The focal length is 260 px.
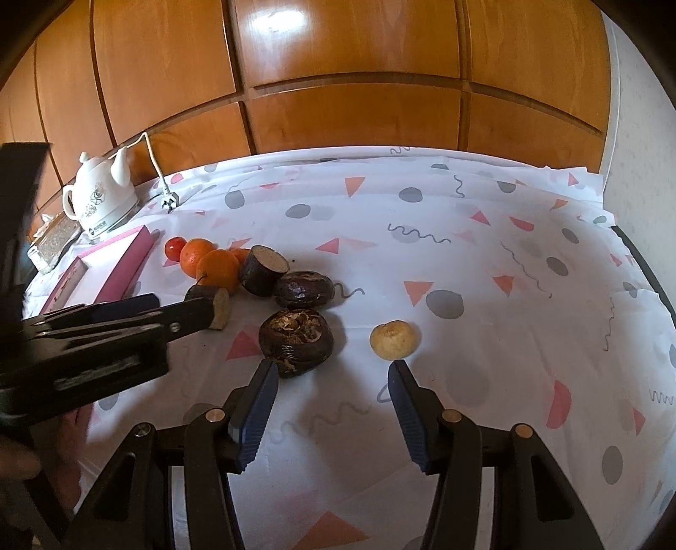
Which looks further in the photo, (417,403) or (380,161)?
(380,161)

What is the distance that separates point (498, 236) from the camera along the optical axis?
24.1cm

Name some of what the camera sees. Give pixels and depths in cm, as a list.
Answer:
- small tan fruit (394, 339): 14.8 cm

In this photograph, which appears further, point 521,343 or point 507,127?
point 507,127

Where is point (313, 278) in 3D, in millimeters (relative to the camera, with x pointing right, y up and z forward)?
(-13, 12, 185)

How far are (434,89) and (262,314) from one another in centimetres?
43.8

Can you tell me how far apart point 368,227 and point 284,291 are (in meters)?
0.132

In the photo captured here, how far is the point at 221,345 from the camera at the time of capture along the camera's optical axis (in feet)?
0.581

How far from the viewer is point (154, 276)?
0.237 m

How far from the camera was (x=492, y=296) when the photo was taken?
18.4 centimetres

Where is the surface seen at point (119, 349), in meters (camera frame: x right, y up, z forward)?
(-0.075, -0.019, 0.068)

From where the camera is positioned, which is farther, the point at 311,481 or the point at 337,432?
the point at 337,432

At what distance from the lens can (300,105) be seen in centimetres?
36.2

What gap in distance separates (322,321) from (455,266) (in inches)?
5.27

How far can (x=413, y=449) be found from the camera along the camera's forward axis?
0.243 ft

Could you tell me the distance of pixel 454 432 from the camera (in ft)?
0.218

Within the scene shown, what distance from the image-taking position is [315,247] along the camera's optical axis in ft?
0.824

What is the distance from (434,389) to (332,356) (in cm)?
6.8
